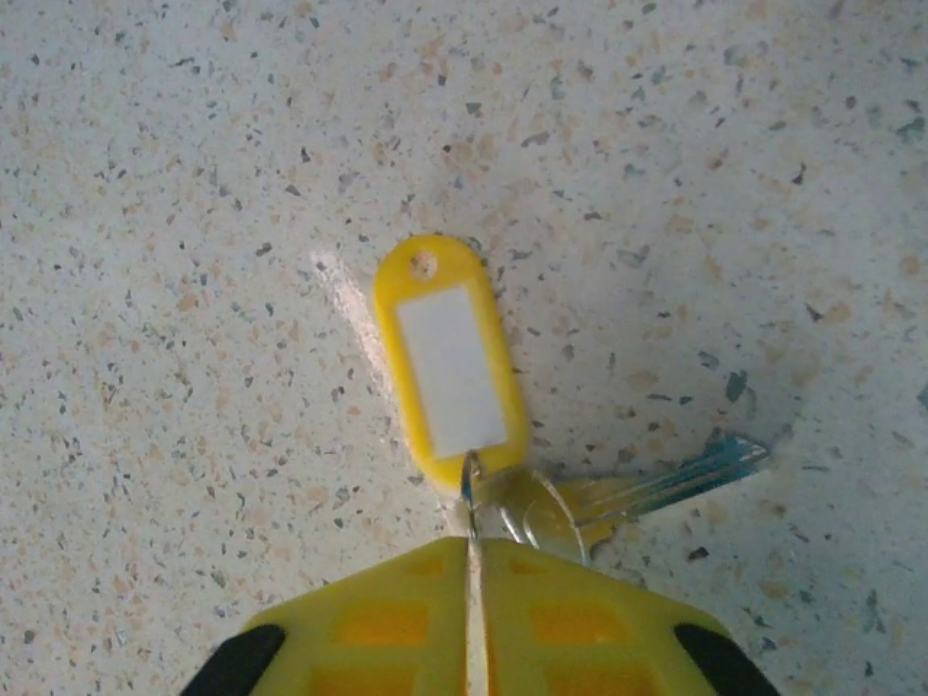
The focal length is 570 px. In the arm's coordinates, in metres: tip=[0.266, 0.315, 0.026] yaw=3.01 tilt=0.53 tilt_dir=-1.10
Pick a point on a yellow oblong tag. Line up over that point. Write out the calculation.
Yellow oblong tag: at (458, 395)
Going straight down, the gripper lands at: (499, 534)
Gap right in the image ≈ -0.008 m
Gap up in the image ≈ 0.026 m
Image right, in the arm's axes = (cos(yaw), sin(yaw)) = (cos(3.01), sin(3.01)) = (-0.991, 0.131)
Image up, in the arm's axes = (-sin(yaw), cos(yaw)) = (-0.131, -0.991)
Move = gap right · image right + gap up · image up = -0.008 · (-0.991, 0.131) + 0.026 · (-0.131, -0.991) = (0.005, -0.027) m
New position = tip + move = (0.266, 0.315) + (0.005, -0.027) = (0.271, 0.288) m
Length of the move = √(0.005² + (-0.027)²) = 0.027 m
Lined up already (within 0.02 m)? 0.027 ≥ 0.02, so no
